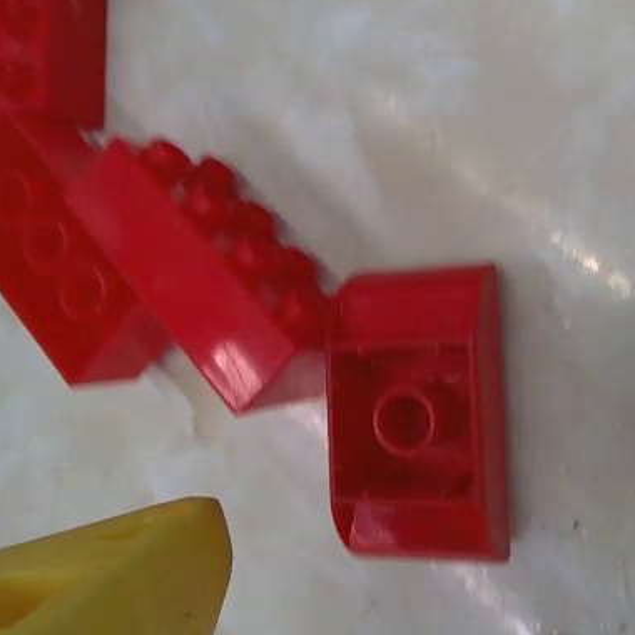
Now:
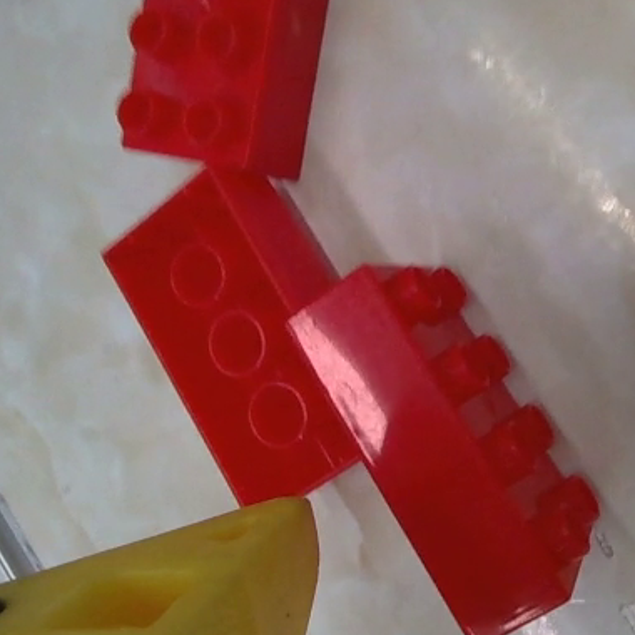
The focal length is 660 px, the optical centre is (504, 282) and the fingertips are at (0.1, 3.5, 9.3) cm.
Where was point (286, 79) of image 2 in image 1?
[73, 43]
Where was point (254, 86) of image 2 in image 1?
[37, 44]
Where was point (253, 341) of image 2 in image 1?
[57, 240]
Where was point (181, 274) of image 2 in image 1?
out of view
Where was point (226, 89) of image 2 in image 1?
[14, 50]
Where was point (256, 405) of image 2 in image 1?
[66, 291]
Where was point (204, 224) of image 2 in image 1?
[11, 158]
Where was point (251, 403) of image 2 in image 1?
[61, 290]
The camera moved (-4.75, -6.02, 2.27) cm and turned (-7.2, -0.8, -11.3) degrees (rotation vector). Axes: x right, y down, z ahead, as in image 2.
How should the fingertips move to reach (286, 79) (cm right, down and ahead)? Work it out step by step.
In image 1: (73, 43)
Lens distortion: small
Without the rotation = (73, 43) rotated by (7.2, 0.8, 11.3) degrees = (125, -138)
Shift in y = -138 − 79 = -217 px
Pixels from centre = -138 − 282 = -420 px
Depth = (focal length × move down − pixels from centre × move ahead) / shift = (660 × (-6.02) − (-420) × 2.27) / (-217) = (-3973.2 − (-953.4)) / (-217) = -3019.8 / (-217) = 13.9 cm
Right of the camera = (x − centre x) × depth / focal length = (286 − 504) × 13.9 / 660 = -4.6 cm
Down from the camera = (y − centre y) × depth / focal length = (79 − 282) × 13.9 / 660 = -4.3 cm
From the fingertips = (right, down, depth) − fingertips = (-4.6, -4.3, 13.9) − (0.1, 3.5, 9.3) = (-4.7, -7.8, 4.6) cm
If I closed now, would that point be between the fingertips? no
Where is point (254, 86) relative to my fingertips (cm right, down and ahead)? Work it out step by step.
In image 1: (37, 44)
Lens distortion: small
Without the rotation = (37, 44) rotated by (7.2, 0.8, 11.3) degrees = (88, -145)
Shift in y = -145 − 86 = -231 px
Pixels from centre = -145 − 282 = -427 px
Depth = (focal length × move down − pixels from centre × move ahead) / shift = (660 × (-6.02) − (-427) × 2.27) / (-231) = (-3973.2 − (-969.29)) / (-231) = -3003.91 / (-231) = 13.0 cm
Right of the camera = (x − centre x) × depth / focal length = (254 − 504) × 13.0 / 660 = -4.9 cm
Down from the camera = (y − centre y) × depth / focal length = (86 − 282) × 13.0 / 660 = -3.9 cm
From the fingertips = (right, down, depth) − fingertips = (-4.9, -3.9, 13.0) − (0.1, 3.5, 9.3) = (-5.0, -7.4, 3.7) cm
If I closed now, would that point be between the fingertips? no
